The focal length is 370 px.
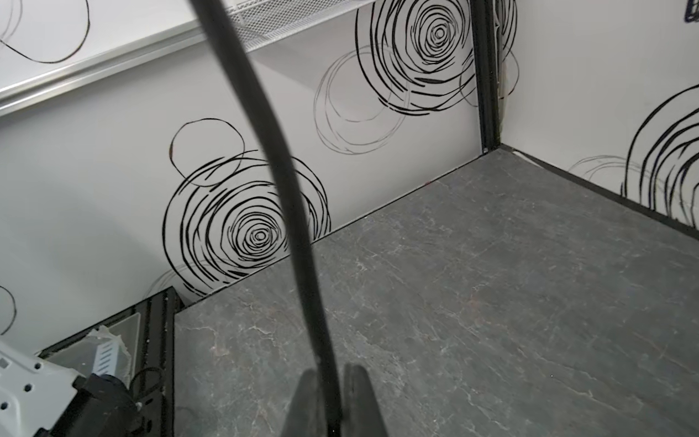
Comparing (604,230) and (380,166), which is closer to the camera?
(604,230)

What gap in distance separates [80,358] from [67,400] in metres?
0.325

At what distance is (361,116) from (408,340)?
392 mm

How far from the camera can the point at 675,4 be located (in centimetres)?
45.6

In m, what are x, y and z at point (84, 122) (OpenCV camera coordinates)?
(-0.400, -0.135, 0.527)

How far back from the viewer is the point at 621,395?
15.91 inches

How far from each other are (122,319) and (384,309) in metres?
0.474

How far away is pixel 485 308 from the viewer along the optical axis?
51.3 centimetres

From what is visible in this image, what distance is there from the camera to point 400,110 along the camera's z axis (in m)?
0.735

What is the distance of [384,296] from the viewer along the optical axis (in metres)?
0.568

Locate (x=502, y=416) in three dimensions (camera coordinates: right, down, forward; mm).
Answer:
(157, 189, 416)

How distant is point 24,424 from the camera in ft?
1.072

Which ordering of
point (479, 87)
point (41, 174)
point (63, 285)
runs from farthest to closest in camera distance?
point (479, 87), point (63, 285), point (41, 174)

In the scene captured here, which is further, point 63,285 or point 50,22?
point 63,285

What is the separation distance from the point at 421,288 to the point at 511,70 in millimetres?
471

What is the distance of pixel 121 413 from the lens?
379 mm

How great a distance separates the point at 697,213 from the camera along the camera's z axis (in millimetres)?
544
